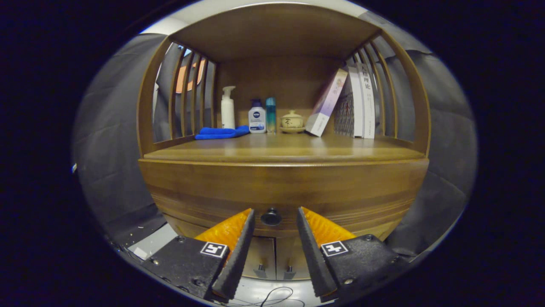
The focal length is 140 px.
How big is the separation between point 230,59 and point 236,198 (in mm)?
587

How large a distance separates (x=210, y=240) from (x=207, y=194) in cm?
8.9

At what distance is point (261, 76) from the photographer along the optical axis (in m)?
0.51

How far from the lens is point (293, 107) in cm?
54.6

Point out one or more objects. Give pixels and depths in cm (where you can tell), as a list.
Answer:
- wooden cabinet (283, 187)
- thin cable (273, 296)
- countertop (283, 149)
- white pump bottle (228, 107): 48.3 cm
- small lidded ceramic pot (292, 121): 49.3 cm
- blue cloth (221, 133): 43.7 cm

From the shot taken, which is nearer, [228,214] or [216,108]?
[228,214]

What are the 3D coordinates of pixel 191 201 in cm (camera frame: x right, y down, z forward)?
(-11.9, 7.3, 15.4)

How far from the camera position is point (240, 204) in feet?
0.50

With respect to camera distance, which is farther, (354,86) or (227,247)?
(354,86)

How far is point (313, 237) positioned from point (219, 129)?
0.47m

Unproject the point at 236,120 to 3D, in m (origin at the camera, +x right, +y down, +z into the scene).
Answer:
(-0.181, -0.178, 0.580)

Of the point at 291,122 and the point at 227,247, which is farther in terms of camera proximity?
the point at 291,122

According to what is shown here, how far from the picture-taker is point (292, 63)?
473 mm

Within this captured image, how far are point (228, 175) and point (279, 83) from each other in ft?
1.76

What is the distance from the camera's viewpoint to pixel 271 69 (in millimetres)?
491

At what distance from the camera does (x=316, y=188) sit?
13.9 centimetres

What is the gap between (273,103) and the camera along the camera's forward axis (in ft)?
1.68

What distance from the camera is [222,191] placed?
0.480ft
